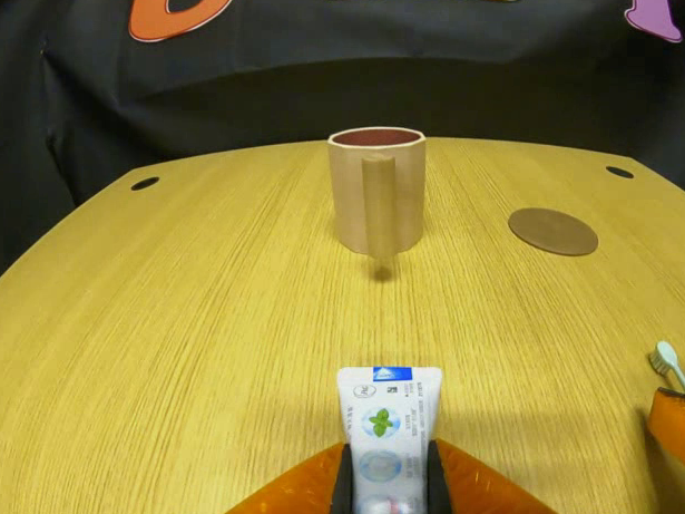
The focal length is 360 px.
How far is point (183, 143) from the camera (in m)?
0.547
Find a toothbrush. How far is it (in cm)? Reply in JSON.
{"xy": [665, 357], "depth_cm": 17.6}
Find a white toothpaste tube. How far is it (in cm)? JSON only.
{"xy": [388, 394], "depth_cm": 13.9}
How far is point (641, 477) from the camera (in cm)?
13.3
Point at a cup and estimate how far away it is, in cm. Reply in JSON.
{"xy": [378, 154], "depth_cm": 21.8}
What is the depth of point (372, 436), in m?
0.135
